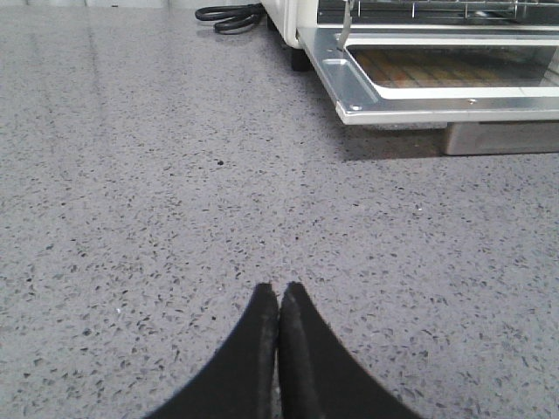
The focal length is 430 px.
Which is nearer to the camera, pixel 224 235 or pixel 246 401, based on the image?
pixel 246 401

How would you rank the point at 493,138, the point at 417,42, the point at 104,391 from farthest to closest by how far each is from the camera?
the point at 417,42
the point at 493,138
the point at 104,391

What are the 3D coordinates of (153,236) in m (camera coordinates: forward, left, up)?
(0.204, 0.060, -0.021)

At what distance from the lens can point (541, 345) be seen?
16.3 cm

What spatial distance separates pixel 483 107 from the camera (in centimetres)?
25.7

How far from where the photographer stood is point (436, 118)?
252 millimetres

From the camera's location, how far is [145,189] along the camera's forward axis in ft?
0.769

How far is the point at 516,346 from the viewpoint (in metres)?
0.162

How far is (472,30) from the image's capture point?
0.392 metres

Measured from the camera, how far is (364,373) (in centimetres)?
7.3

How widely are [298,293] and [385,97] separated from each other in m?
0.192

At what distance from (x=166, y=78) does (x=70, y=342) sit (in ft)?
0.868

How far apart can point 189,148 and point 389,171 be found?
125 millimetres

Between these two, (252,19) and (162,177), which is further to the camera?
(252,19)

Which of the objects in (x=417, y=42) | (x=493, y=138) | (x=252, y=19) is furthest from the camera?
(x=252, y=19)

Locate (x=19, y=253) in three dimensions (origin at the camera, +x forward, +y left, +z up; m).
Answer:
(0.191, 0.114, -0.027)

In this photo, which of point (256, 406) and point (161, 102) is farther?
point (161, 102)

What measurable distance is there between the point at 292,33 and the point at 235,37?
0.138 metres

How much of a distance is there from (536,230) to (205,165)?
18.2 cm

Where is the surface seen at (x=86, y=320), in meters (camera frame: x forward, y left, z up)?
(0.164, 0.073, -0.048)

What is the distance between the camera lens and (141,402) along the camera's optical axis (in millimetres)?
139

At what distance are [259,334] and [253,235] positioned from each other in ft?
0.402

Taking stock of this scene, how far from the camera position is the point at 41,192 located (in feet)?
0.749
